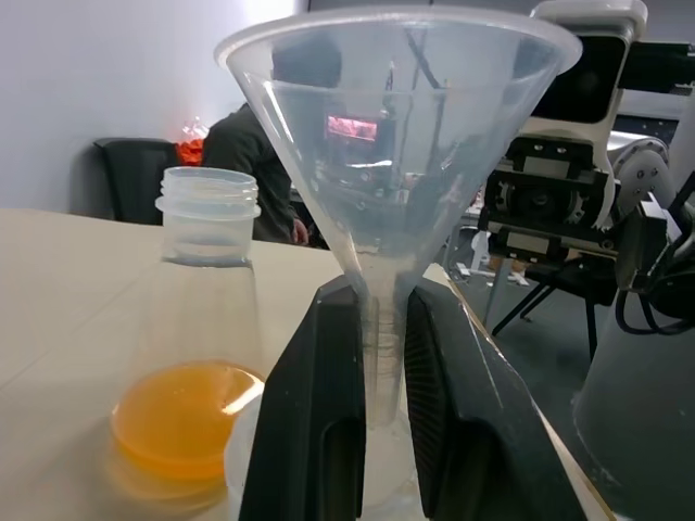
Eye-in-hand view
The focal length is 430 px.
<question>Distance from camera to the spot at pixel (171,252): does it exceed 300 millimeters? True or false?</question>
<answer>false</answer>
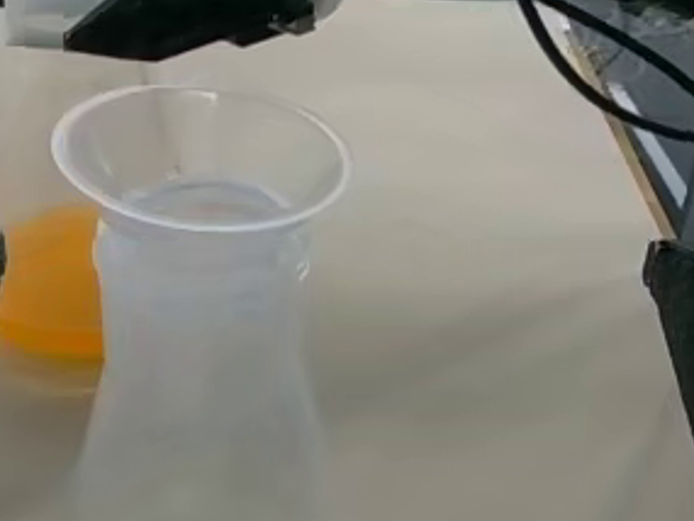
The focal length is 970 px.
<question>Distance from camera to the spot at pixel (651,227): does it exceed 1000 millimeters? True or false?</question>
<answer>false</answer>
